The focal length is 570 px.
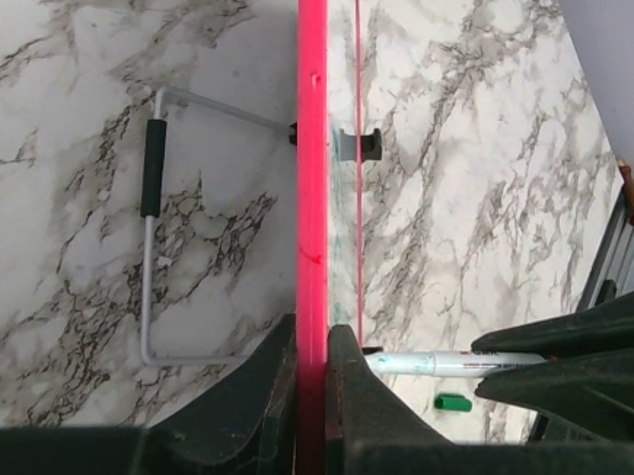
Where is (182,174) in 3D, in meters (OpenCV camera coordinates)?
(-0.077, -0.036, 0.331)

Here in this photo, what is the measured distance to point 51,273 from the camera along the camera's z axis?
0.28m

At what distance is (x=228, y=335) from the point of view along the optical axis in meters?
0.34

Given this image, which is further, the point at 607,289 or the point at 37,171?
the point at 607,289

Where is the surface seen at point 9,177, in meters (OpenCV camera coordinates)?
(-0.142, -0.028, 0.269)

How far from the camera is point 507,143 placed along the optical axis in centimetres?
60.2

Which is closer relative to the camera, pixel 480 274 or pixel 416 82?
pixel 416 82

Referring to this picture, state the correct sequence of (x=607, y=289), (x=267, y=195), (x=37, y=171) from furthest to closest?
(x=607, y=289) → (x=267, y=195) → (x=37, y=171)

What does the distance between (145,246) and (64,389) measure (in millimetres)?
82

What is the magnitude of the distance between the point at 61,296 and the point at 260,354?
0.20 meters

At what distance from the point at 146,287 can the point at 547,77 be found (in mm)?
574

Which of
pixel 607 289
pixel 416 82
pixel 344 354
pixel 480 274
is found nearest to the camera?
pixel 344 354

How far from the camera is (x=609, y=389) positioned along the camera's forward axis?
201mm

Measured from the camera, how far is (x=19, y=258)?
0.878 ft

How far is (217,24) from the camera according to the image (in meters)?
0.36

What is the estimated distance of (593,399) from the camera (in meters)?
0.21

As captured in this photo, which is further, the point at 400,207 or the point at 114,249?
the point at 400,207

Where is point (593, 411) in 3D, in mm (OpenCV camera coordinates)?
(106, 67, 211)

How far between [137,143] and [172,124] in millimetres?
26

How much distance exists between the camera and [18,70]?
27.7 centimetres

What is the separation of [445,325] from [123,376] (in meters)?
0.29

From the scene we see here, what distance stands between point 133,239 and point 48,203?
0.149 feet

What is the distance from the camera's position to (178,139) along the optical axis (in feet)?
1.09
